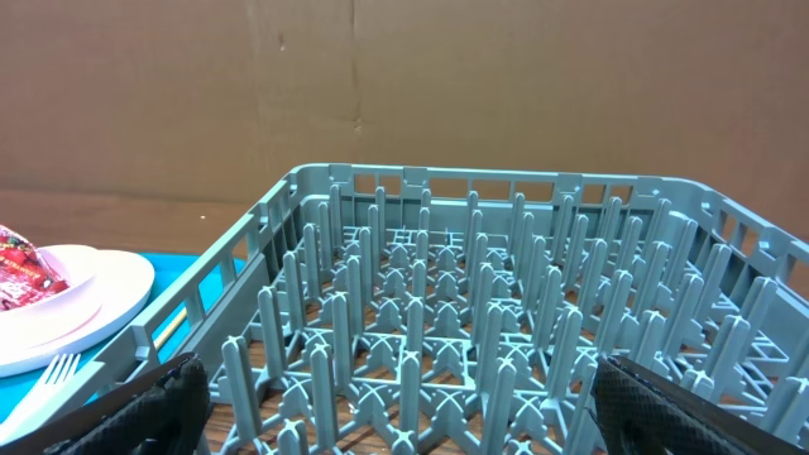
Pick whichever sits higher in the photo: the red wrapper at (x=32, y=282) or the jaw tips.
In the photo, the red wrapper at (x=32, y=282) appears higher than the jaw tips.

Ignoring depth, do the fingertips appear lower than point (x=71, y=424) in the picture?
No.

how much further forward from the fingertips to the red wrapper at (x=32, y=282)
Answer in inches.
Projected onto the approach axis, the distance from the fingertips to the red wrapper at (x=32, y=282) comes to 9.5 in.

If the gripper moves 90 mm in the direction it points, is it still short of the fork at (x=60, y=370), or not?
yes

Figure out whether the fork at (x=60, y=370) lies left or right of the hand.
Compared with the jaws, the fork at (x=60, y=370) is off to the left.

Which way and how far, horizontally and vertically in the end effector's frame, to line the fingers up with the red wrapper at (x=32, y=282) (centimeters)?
To line the gripper up with the red wrapper at (x=32, y=282) in its own frame, it should move 33.9 cm to the left and 13.0 cm down.

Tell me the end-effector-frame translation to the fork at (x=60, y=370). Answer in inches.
The hand-frame displacement from the fingertips to the fork at (x=60, y=370) is 10.6 in to the left, 6.5 in down and 6.7 in forward.

